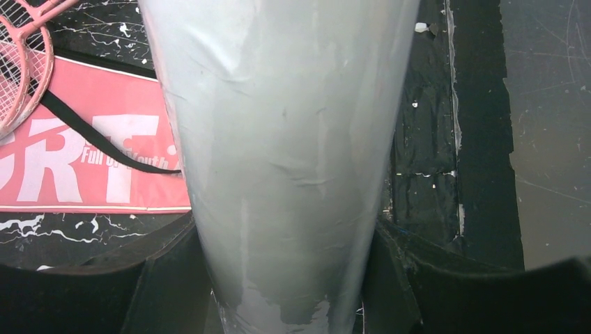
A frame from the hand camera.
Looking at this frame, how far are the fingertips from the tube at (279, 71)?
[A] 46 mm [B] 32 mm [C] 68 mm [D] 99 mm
[D]
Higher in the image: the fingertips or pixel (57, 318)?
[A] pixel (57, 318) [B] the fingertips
[B]
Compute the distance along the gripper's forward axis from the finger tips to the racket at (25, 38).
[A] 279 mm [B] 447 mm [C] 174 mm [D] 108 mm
[A]
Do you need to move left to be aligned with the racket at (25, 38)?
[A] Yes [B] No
[A]
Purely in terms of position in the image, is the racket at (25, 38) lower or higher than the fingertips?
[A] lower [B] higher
[B]
